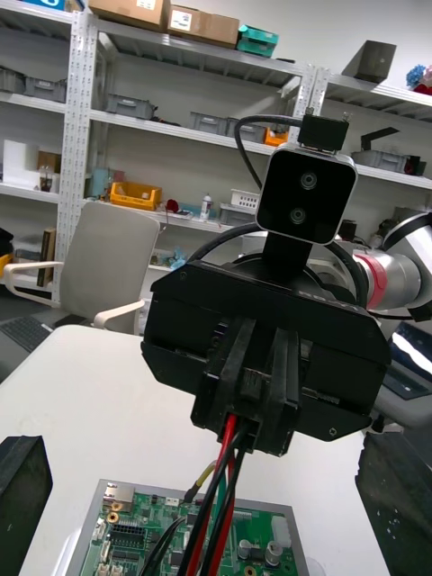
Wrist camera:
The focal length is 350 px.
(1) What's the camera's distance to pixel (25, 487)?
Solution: about 95 mm
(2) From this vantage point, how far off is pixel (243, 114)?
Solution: about 2731 mm
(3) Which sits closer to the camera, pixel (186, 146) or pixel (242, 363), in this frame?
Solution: pixel (242, 363)
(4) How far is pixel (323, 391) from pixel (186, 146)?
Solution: about 2881 mm
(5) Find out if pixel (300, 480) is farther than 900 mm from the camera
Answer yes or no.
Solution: no
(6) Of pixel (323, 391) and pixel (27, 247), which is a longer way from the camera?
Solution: pixel (27, 247)
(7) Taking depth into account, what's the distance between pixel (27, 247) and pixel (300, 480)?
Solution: about 2711 mm
